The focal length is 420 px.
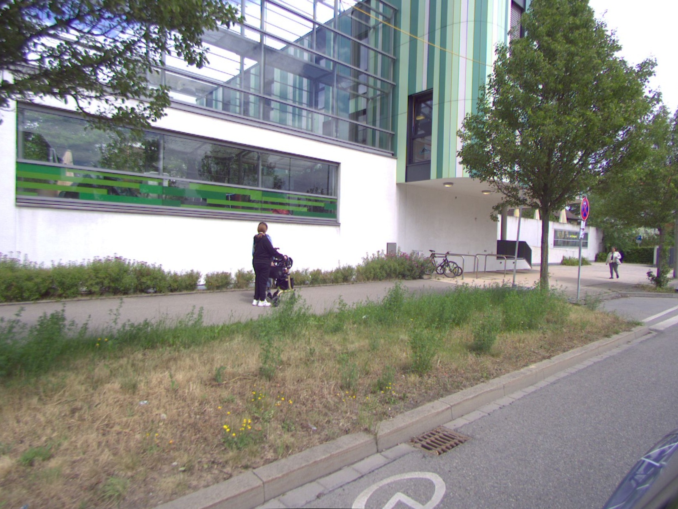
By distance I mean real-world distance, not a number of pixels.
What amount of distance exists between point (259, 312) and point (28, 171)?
234 inches

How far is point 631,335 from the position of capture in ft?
24.8

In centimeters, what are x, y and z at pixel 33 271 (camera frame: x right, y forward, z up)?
(-576, 764, -31)

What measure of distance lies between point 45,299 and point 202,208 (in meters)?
4.62

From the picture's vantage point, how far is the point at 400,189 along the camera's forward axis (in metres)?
16.9

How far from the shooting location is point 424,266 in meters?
15.3

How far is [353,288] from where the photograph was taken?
464 inches

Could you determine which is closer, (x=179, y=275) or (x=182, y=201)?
(x=179, y=275)

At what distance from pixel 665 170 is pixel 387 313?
47.1ft

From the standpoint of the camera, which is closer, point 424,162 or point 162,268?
point 162,268

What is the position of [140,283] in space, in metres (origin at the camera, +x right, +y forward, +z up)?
(-4.30, 8.92, -0.62)

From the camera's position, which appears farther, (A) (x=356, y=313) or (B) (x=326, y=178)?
(B) (x=326, y=178)

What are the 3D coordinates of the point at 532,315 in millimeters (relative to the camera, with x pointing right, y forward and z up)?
(3439, 7718, -1043)

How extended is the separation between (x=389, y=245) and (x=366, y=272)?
307 centimetres

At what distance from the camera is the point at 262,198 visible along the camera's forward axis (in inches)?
500

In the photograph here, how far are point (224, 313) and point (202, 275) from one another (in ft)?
9.74

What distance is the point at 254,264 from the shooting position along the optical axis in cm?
861

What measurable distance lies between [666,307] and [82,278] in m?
14.6

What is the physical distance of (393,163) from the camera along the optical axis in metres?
16.5

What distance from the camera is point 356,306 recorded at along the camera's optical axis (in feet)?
25.9

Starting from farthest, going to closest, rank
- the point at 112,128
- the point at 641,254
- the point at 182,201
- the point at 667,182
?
the point at 641,254, the point at 667,182, the point at 182,201, the point at 112,128

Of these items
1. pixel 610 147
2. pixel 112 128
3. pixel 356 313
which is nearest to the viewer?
pixel 112 128

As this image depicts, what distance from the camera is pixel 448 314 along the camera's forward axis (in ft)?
23.1
